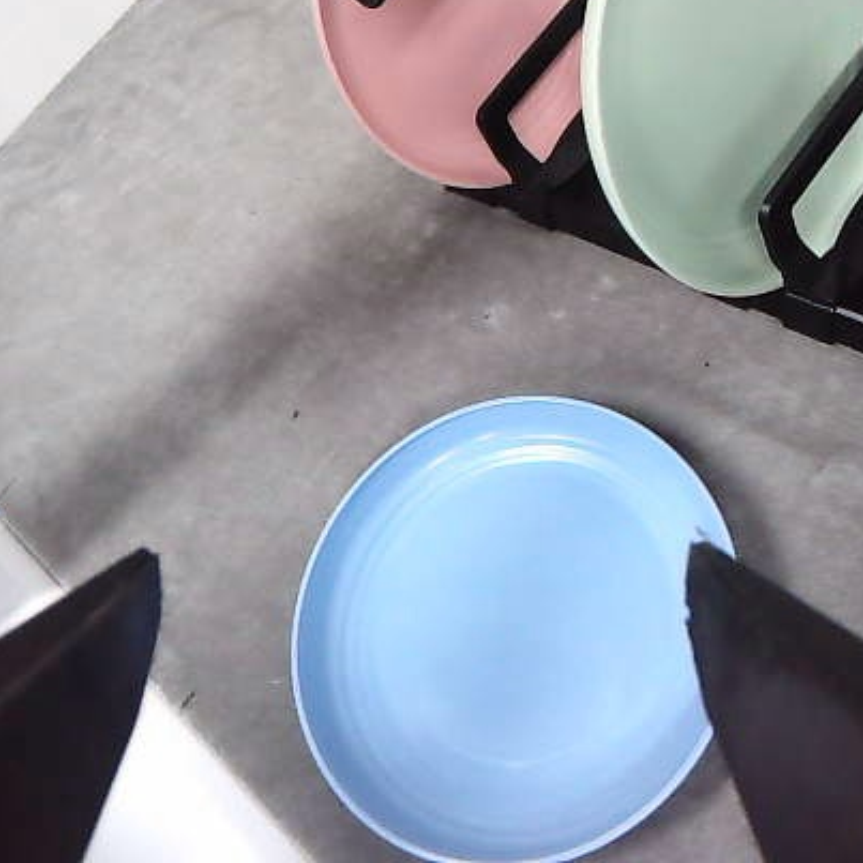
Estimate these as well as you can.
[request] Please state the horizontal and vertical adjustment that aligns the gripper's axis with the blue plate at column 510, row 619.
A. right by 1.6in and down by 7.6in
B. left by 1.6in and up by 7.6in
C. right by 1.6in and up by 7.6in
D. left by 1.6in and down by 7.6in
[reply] A. right by 1.6in and down by 7.6in
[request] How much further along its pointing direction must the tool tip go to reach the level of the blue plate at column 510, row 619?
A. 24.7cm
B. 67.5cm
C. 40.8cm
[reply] A. 24.7cm
